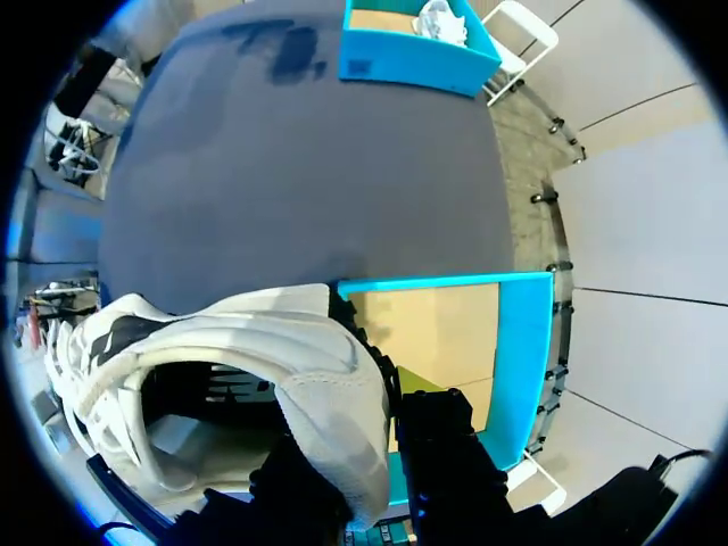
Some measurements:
From the camera, how far is pixel (501, 430)?
[A] 0.379 metres
[B] 1.192 metres
[C] 0.672 metres
[D] 2.114 metres
-> A
How much more distant from the viewpoint is pixel (501, 383) than pixel (240, 233)?
[A] 0.021 metres
[B] 0.041 metres
[C] 0.058 metres
[D] 0.029 metres
-> C
Quick one: pixel (484, 337) or pixel (226, 225), which is farther out from the camera?
[A] pixel (226, 225)
[B] pixel (484, 337)
-> B
